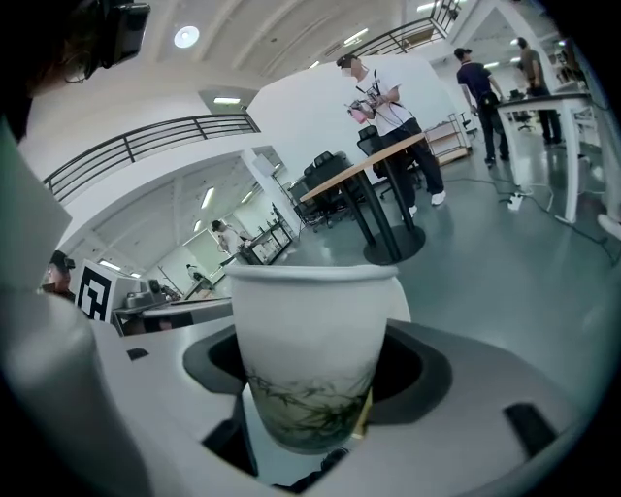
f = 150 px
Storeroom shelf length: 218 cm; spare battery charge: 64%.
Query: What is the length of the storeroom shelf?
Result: The storeroom shelf is 218 cm long.
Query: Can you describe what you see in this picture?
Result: A fisheye view of a large white workspace with a grey-green floor, where a gripper is around a white cup with a leafy pattern and several people stand among tables and chairs in the background.
Query: The spot at (179, 266) is how far from the camera?
Result: 5.73 meters
Query: Determine whether the spot at (366, 301) is located at a distance greater than 0.03 meters from the camera.
Result: yes
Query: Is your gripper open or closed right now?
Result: My gripper is open, with its jaws apart around a cup.
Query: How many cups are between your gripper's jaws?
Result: There is one cup between my gripper's jaws.
Query: Tell me if the white paper cup at (310, 331) is farther away than the spot at (301, 222).
Result: no
